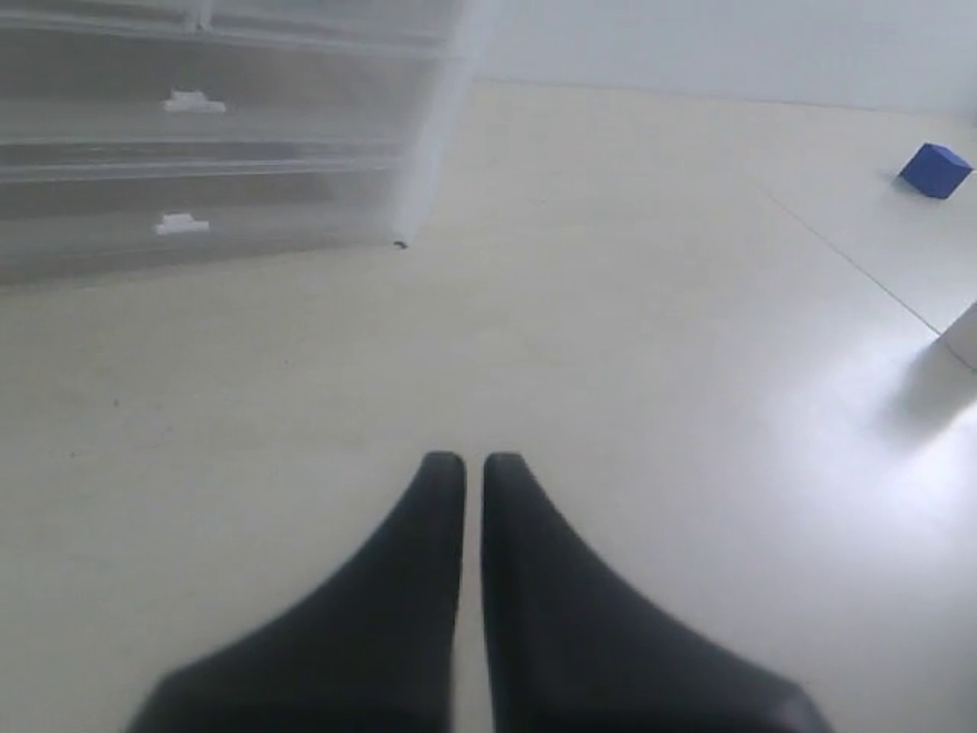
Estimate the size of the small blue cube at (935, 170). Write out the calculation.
Physical size ~ 7.6 cm
Endpoints: (916, 154), (957, 188)
Size in the image = sqrt((957 - 916)**2 + (188 - 154)**2) = 53 px
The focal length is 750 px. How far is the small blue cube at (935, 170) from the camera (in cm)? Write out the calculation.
Depth = focal length * physical size / size in the image = 750 * 7.6 / 53 = 107.5 cm
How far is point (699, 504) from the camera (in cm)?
45.6
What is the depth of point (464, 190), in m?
0.622
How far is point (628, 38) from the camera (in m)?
0.913
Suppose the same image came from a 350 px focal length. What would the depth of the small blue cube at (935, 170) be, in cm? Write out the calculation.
Depth = focal length * physical size / size in the image = 350 * 7.6 / 53 = 50.2 cm
